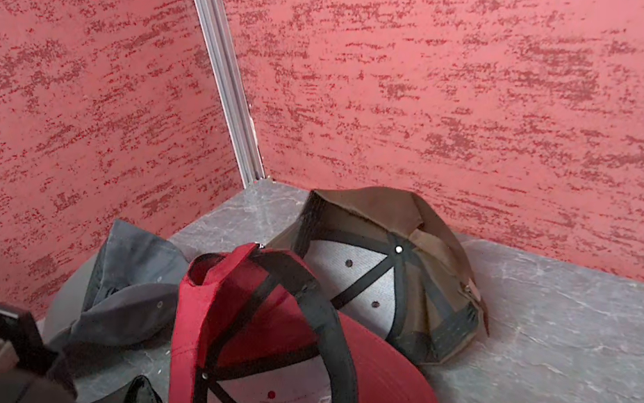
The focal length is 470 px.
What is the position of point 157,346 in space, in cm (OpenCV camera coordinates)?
(-20.6, 16.8, 54.7)

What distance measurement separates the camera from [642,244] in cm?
51.0

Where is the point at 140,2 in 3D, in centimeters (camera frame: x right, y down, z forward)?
(-28.7, -28.3, 75.4)

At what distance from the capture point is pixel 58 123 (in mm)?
690

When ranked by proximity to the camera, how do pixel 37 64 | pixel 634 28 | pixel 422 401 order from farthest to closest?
1. pixel 37 64
2. pixel 634 28
3. pixel 422 401

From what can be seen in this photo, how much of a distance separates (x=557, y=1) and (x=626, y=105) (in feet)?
0.35

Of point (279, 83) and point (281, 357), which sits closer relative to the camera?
point (281, 357)

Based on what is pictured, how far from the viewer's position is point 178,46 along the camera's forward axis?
0.81m

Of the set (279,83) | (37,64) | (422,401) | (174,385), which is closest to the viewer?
(174,385)

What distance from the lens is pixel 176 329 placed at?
1.076 ft

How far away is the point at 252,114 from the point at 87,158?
30.5 centimetres

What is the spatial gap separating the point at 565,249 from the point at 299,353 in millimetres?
333

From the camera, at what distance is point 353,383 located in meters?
0.41

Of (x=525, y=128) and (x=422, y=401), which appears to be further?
(x=525, y=128)

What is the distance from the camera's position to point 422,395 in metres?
0.40

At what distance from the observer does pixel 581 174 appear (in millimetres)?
524

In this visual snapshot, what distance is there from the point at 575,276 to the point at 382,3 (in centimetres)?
36.7

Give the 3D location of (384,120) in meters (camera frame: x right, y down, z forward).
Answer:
(0.081, -0.099, 0.682)

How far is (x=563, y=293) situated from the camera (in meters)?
0.52

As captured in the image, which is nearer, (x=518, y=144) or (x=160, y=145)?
(x=518, y=144)

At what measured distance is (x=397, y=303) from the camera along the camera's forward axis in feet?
1.75

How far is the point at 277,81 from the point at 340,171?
0.573 feet

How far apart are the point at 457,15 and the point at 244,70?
1.380 feet
